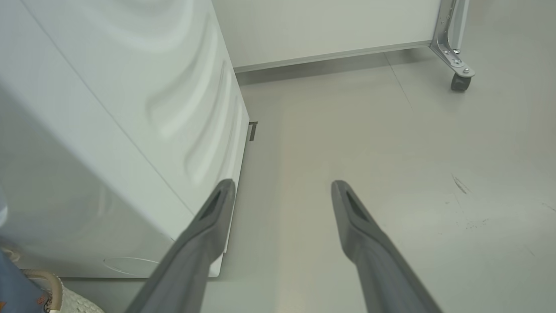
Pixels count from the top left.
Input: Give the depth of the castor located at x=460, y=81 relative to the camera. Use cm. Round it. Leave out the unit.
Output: 64
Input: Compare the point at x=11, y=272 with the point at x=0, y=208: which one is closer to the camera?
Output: point at x=0, y=208
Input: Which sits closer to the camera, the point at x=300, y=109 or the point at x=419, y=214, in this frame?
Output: point at x=419, y=214
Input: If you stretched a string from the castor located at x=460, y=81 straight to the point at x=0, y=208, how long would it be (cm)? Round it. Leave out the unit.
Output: 90
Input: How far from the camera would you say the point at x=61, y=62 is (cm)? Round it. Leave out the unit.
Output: 18
